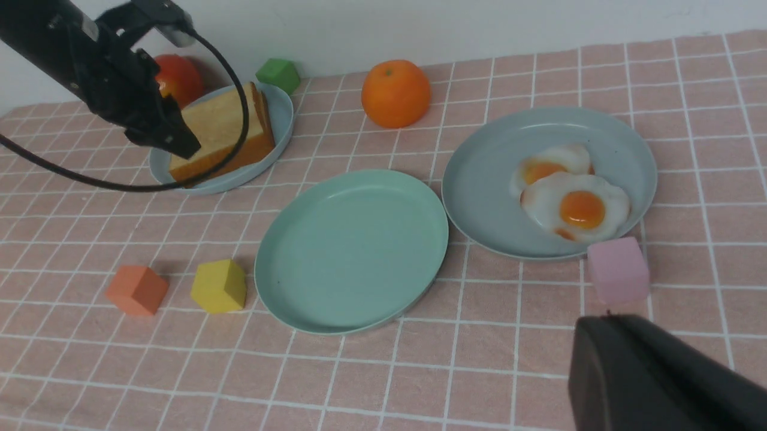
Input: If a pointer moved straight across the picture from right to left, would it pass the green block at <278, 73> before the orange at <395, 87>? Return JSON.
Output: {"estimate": "no"}
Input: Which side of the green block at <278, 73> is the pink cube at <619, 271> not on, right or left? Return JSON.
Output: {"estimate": "left"}
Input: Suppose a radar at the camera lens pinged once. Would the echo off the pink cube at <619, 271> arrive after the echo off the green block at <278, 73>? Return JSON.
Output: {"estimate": "no"}
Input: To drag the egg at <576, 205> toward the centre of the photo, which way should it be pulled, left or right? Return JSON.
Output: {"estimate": "left"}
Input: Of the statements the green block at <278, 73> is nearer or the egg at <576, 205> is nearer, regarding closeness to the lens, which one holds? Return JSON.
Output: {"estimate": "the egg is nearer"}
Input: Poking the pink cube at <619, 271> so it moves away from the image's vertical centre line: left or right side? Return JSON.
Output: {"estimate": "left"}
